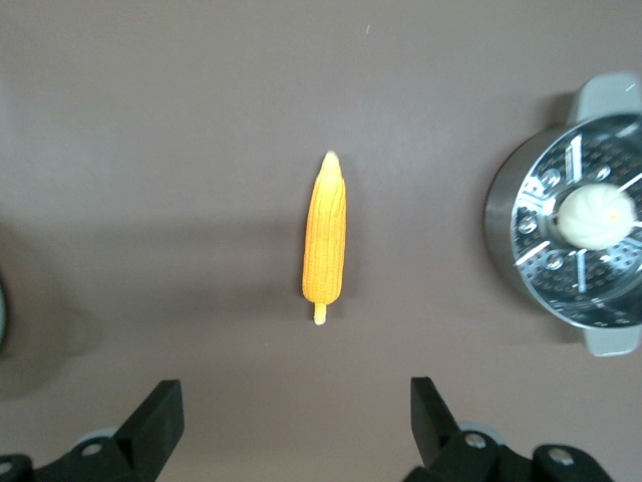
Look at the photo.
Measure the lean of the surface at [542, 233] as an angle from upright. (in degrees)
About 89 degrees.

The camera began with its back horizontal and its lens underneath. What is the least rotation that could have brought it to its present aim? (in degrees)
About 9 degrees.

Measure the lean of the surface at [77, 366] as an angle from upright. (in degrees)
About 90 degrees.

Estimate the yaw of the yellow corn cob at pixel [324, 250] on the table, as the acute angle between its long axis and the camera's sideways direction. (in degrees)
About 86 degrees.

